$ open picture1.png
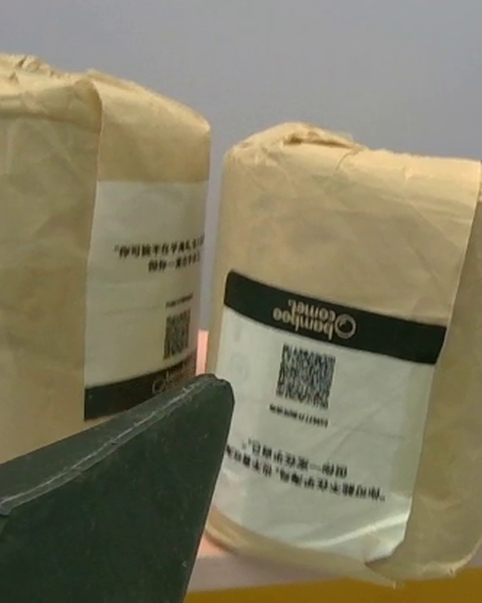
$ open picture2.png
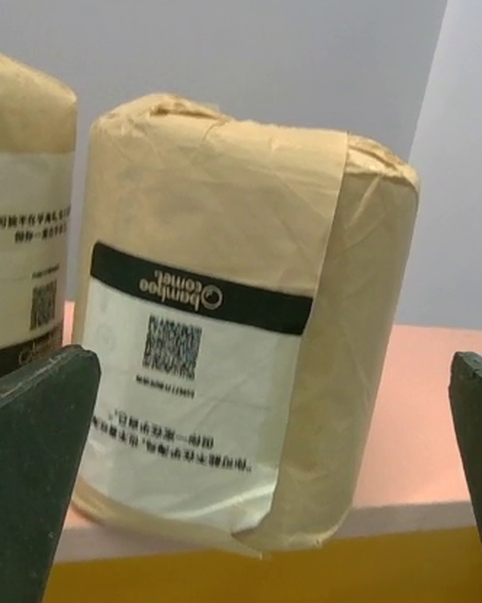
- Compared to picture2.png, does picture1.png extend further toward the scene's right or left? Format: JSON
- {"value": "left"}
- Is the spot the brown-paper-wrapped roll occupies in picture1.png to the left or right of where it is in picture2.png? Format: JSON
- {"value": "right"}
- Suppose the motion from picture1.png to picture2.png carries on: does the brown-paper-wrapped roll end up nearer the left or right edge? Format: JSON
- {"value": "left"}
